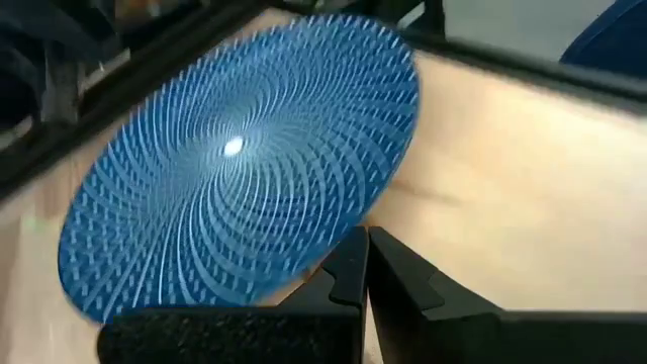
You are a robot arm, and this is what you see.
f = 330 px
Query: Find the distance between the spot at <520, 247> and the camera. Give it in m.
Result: 0.110 metres
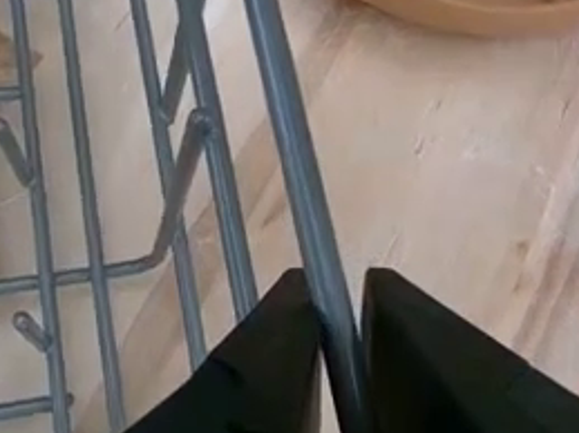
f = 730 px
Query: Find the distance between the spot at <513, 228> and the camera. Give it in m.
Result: 0.252 metres
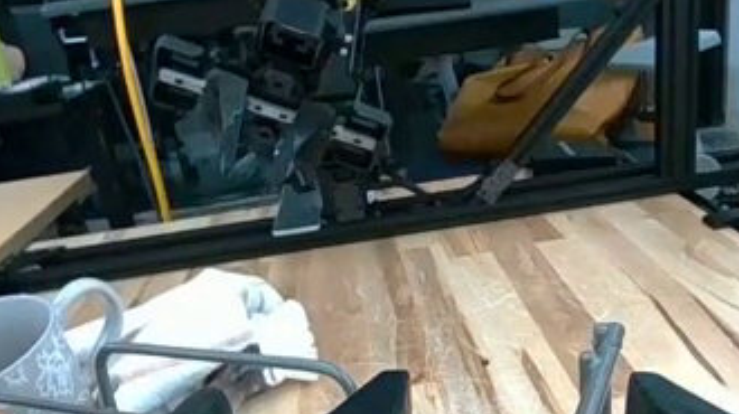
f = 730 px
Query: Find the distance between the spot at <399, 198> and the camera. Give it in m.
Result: 0.849 metres
